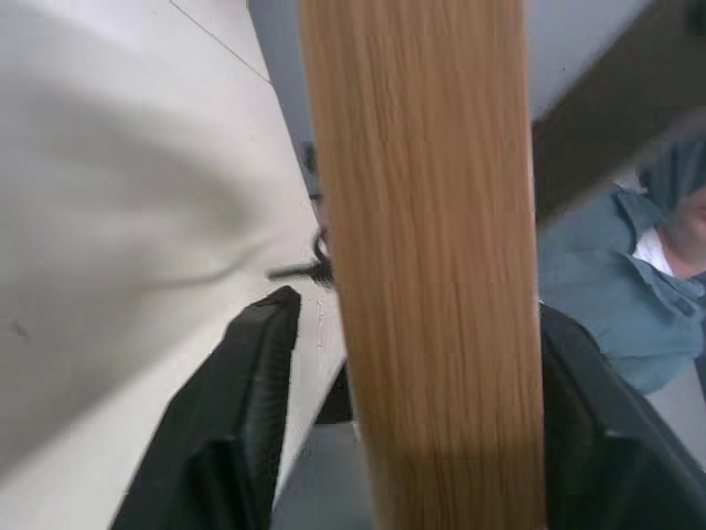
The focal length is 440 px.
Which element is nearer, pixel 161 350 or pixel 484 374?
pixel 484 374

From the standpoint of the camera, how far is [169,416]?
0.215 feet

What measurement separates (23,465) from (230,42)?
0.44m

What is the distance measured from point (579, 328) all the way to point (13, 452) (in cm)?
16.4

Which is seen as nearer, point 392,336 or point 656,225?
point 392,336

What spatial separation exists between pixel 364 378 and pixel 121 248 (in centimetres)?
18.1

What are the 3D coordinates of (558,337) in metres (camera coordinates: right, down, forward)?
(0.037, 0.013, 0.077)

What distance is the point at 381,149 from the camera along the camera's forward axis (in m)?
0.06

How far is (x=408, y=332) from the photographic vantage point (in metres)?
0.07

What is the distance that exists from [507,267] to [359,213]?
0.02 metres

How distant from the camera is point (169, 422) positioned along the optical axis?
0.06m

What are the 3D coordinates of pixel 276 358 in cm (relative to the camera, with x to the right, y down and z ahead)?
(-1.4, 1.6, 7.8)

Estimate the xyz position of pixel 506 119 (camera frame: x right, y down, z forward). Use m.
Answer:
(0.022, -0.021, 0.063)

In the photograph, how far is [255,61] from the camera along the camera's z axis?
1.735 feet

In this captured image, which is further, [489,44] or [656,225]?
[656,225]

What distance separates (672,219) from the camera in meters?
0.84

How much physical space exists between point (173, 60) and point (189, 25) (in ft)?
0.23

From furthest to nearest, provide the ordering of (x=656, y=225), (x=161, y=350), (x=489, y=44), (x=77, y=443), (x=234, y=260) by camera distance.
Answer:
(x=656, y=225) → (x=234, y=260) → (x=161, y=350) → (x=77, y=443) → (x=489, y=44)

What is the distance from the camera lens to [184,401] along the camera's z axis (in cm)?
6.7

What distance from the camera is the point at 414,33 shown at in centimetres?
6.1

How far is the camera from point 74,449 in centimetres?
15.4

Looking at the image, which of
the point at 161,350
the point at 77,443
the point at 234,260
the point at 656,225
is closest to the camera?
the point at 77,443
